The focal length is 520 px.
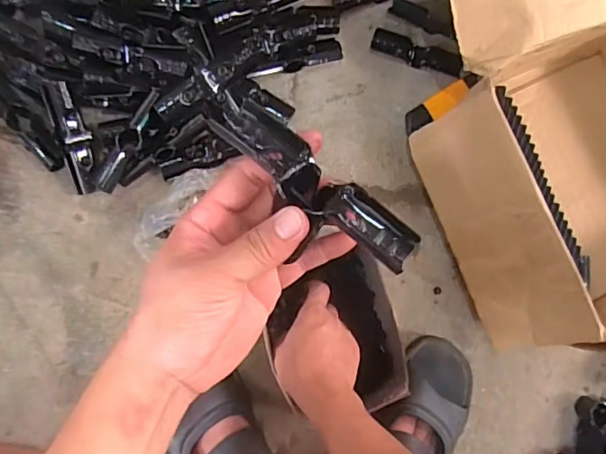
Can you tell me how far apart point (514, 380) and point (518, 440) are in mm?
79

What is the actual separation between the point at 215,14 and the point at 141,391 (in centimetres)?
50.7

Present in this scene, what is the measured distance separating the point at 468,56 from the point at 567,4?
0.424 ft

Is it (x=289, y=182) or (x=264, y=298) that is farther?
(x=264, y=298)

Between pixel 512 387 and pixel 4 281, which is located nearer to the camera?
pixel 4 281

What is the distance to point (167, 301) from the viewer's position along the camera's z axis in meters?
0.281

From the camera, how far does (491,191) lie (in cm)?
61.2

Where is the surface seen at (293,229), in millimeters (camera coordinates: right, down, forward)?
(-5, 1, 286)

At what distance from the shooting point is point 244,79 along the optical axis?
66.1cm

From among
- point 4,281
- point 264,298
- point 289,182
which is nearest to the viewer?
point 289,182

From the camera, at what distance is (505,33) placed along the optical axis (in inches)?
24.00

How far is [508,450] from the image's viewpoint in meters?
0.678

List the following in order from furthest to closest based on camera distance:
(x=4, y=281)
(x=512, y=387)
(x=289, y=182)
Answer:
(x=512, y=387) > (x=4, y=281) > (x=289, y=182)

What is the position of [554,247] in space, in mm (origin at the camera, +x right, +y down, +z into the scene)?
(279, 23, 578)

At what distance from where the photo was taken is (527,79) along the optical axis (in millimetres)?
728

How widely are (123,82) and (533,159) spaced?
527 mm

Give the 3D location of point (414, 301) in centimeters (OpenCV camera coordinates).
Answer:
(14.6, 9.8, 68.4)

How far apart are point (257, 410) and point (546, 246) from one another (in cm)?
39.3

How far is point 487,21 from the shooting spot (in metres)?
0.612

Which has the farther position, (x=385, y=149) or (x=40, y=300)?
(x=385, y=149)

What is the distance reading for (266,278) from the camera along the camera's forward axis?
1.119 feet

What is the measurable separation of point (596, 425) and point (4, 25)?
0.890 metres

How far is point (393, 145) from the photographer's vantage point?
0.705 metres
